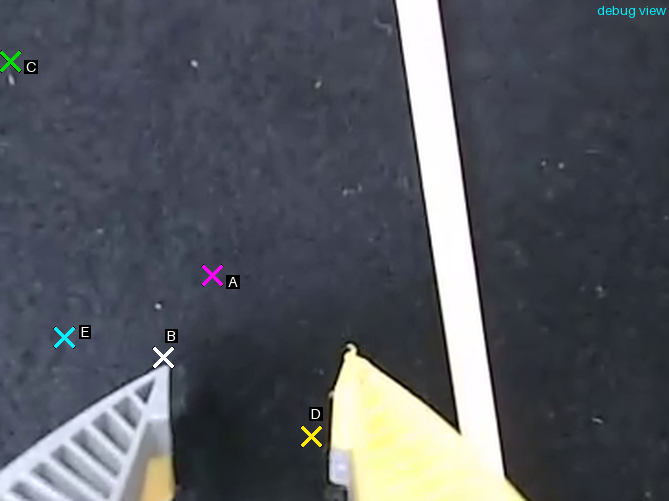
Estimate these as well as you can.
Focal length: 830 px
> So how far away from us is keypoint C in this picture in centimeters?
about 11.9 cm
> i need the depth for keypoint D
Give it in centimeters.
about 12.7 cm
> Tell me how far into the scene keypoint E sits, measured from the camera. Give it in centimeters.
about 12.2 cm
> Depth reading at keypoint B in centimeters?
about 12.4 cm
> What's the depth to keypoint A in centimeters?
about 12.4 cm
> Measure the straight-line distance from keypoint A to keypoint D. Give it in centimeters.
about 2.9 cm
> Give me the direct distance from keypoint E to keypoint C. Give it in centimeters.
about 4.2 cm
